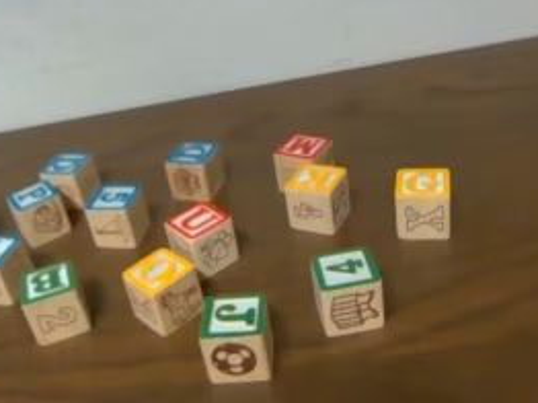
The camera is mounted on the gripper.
Query: Tell me the distance between the camera and the cube at (346, 270).
Result: 33.1 cm.
Query: the cube at (346, 270), width
Result: 3.3 cm.
